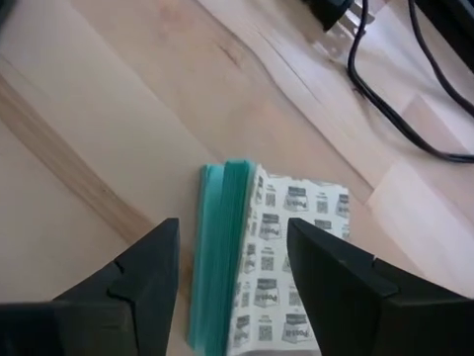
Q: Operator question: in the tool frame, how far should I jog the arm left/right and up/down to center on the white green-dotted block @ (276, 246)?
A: 2.0 centimeters to the right, 2.6 centimeters down
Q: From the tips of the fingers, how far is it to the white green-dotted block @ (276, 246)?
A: 4.4 centimeters
